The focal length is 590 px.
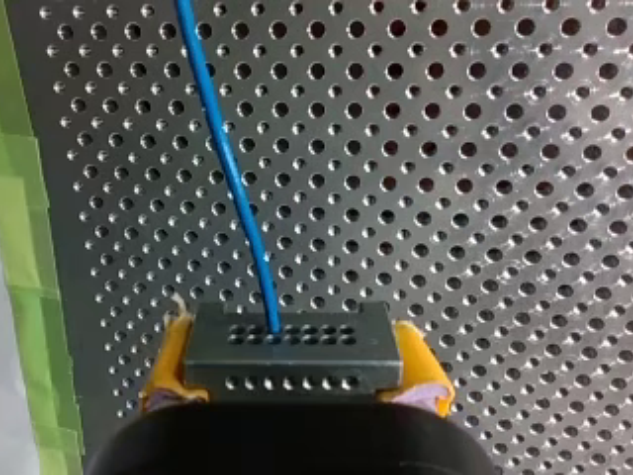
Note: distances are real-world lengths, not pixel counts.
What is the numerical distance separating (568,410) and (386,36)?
0.829 feet

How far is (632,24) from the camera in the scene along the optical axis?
11.30 inches

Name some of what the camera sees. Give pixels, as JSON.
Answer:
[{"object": "dark grey connector", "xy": [293, 343]}, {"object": "blue cable", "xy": [232, 179]}]

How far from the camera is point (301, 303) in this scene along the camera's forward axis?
377 millimetres

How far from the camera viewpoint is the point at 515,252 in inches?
13.43

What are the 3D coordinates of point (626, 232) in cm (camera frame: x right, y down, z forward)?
(16.4, -0.2, 32.8)

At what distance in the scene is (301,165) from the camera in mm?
341

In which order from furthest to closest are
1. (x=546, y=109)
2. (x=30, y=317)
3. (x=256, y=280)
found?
(x=30, y=317) > (x=256, y=280) > (x=546, y=109)

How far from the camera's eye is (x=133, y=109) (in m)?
0.340

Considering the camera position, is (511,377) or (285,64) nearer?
(285,64)

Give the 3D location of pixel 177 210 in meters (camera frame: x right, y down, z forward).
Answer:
(-0.086, -0.016, 0.363)

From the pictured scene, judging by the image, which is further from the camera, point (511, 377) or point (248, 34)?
point (511, 377)

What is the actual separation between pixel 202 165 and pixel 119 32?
0.084 m

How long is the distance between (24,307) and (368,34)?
0.981ft

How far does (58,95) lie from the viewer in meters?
0.343

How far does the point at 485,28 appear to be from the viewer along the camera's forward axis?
11.74 inches

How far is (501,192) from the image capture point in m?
0.330

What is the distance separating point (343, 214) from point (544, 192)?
10.9cm
